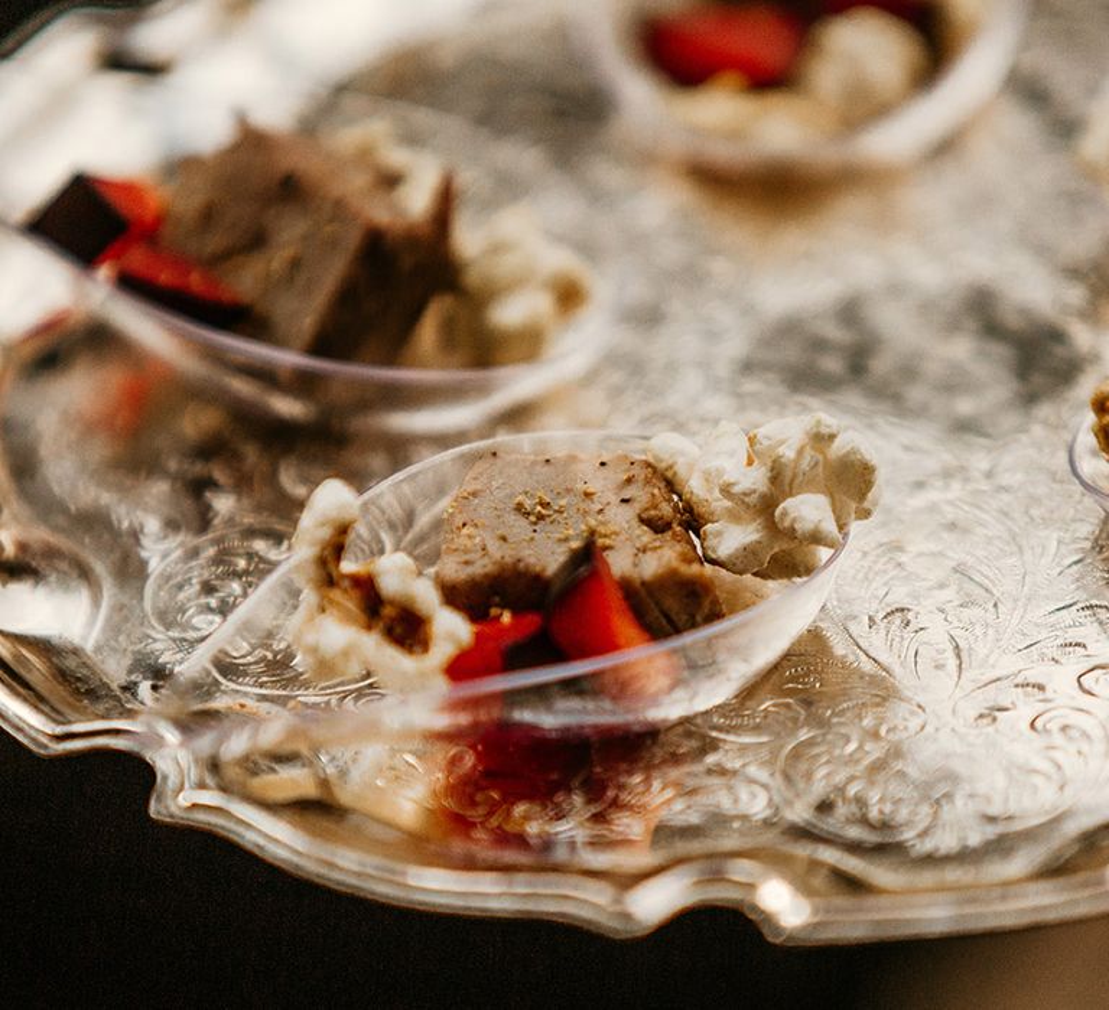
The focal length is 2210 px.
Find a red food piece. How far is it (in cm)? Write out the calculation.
Location: (608, 632)
Endpoints: (569, 582), (656, 697)
Apparent size = sqrt((656 - 569)^2 + (697 - 582)^2) = 144 px
Physical size: about 2.0 cm
Depth = focal length * physical size / apparent size = 2210 * 2.0 / 144 = 30.7 cm
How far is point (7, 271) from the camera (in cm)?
38.8
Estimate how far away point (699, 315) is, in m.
0.397
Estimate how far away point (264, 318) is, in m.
0.372
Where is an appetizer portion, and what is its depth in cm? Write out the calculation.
Location: (581, 557)
Endpoints: (290, 631), (875, 484)
Apparent size = sqrt((875 - 290)^2 + (631 - 484)^2) = 603 px
Physical size: about 8.4 cm
Depth = focal length * physical size / apparent size = 2210 * 8.4 / 603 = 30.8 cm
